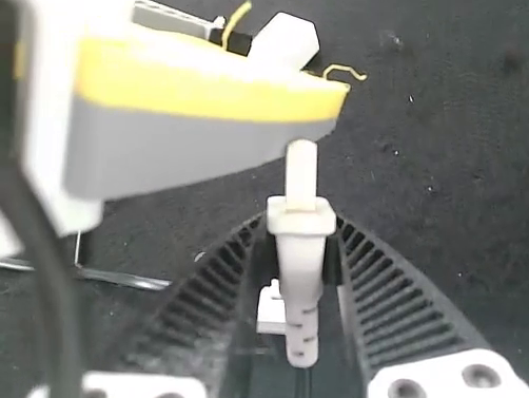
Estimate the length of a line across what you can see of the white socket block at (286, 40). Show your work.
True span ≈ 4.0 cm
Edge pixels: (257, 34), (318, 48)
Span in the image = √((318 − 257)² + (48 − 34)²) = 63 px
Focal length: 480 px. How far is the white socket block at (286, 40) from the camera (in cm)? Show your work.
Distance = focal length × true span / span in the image = 480 × 4.0 / 63 = 30.5 cm
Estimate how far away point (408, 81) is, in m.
0.286
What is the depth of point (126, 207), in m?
0.255
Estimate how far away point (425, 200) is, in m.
0.234
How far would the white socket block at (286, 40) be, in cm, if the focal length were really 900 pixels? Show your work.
Distance = focal length × true span / span in the image = 900 × 4.0 / 63 = 57.1 cm
